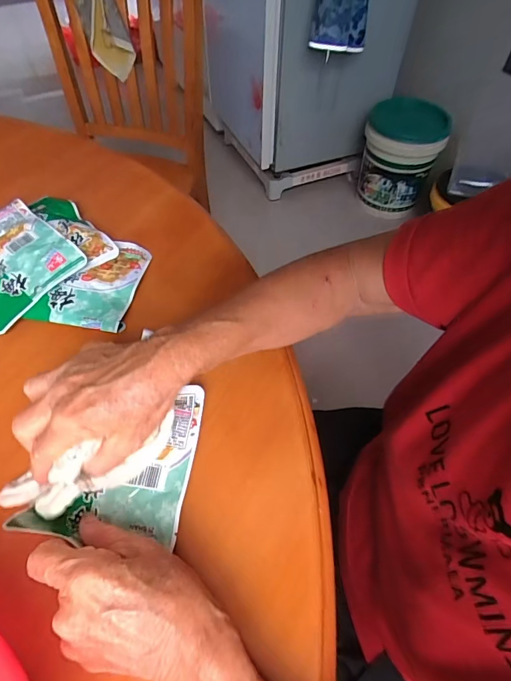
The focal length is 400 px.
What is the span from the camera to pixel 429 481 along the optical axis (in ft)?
0.921

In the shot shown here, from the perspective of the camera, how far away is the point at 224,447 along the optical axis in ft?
1.059

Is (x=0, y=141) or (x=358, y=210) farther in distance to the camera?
(x=358, y=210)

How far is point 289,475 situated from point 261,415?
0.179 feet

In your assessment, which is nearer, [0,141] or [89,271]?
[89,271]

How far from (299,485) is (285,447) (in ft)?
0.102

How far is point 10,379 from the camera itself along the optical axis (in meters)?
0.361

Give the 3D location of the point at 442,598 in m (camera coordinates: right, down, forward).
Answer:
(0.122, 0.169, 0.264)

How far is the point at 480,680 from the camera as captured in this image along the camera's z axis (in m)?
0.229

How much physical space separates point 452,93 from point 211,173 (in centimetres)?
95.3

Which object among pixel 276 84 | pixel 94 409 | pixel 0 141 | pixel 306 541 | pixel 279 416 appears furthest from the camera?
pixel 276 84

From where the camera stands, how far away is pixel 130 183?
1.644 ft

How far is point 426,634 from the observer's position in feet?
0.890

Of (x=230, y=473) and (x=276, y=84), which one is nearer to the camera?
(x=230, y=473)

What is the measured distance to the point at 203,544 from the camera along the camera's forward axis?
28.5 centimetres

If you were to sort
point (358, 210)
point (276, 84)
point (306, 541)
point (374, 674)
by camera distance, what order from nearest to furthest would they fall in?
1. point (306, 541)
2. point (374, 674)
3. point (276, 84)
4. point (358, 210)

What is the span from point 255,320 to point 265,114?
135.0cm

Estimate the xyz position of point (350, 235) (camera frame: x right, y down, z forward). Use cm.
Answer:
(40.3, -44.5, 170.3)

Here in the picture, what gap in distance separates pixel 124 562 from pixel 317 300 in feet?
0.748

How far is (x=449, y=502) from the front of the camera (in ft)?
0.853

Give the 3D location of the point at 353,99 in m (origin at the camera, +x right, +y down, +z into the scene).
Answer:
(0.346, -0.849, 1.419)

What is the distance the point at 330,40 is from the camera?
1199mm

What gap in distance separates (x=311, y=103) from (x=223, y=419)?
4.448 feet
